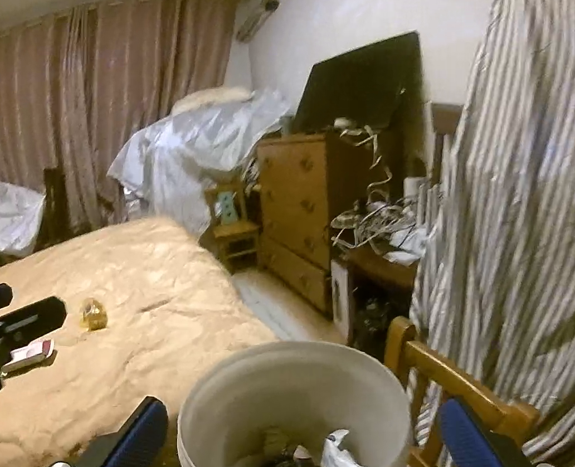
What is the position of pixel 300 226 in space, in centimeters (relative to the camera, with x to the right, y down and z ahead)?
(5.9, -3.4, 163.4)

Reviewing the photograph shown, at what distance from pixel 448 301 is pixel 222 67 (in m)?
2.853

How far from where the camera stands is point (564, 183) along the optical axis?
460mm

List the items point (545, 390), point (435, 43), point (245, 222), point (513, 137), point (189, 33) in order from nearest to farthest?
point (545, 390)
point (513, 137)
point (435, 43)
point (245, 222)
point (189, 33)

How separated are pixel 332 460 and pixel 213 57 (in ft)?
10.231

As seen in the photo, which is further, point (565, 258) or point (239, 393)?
point (565, 258)

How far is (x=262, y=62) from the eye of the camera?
2.641 meters

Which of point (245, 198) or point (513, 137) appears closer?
point (513, 137)

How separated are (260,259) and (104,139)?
5.446 ft

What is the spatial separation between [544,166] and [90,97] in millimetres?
2906

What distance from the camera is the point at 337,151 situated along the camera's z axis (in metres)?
1.308

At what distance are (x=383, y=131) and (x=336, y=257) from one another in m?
0.543

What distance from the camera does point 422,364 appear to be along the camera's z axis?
39.1 centimetres

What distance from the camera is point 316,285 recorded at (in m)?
1.525

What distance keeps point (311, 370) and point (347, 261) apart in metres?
0.757

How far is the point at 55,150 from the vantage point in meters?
2.258

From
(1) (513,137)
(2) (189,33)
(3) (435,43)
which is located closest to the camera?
(1) (513,137)

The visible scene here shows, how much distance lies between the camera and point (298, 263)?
1683 millimetres

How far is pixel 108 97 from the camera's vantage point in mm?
2369

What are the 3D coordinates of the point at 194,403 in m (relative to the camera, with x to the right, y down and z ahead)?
(-0.109, 0.188, 0.343)

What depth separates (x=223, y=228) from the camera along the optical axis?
2205 mm

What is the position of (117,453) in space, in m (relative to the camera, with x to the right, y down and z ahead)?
(-0.051, 0.060, 0.074)

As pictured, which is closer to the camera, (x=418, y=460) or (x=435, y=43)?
(x=418, y=460)
